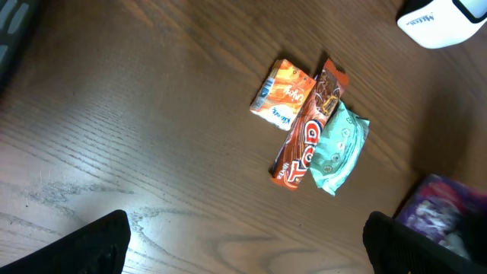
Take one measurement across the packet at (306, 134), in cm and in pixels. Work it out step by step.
Physical size ≈ 16.8 cm
Edges: (281, 185), (338, 71)
Size in the image = √((338 − 281)² + (185 − 71)²) = 127 px
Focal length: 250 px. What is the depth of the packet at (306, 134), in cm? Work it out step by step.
Depth = focal length × physical size / size in the image = 250 × 16.8 / 127 = 33.1 cm
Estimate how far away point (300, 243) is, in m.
0.399
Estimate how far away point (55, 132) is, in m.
0.259
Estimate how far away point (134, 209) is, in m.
0.305
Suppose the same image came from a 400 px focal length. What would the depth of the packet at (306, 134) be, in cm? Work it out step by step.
Depth = focal length × physical size / size in the image = 400 × 16.8 / 127 = 52.9 cm
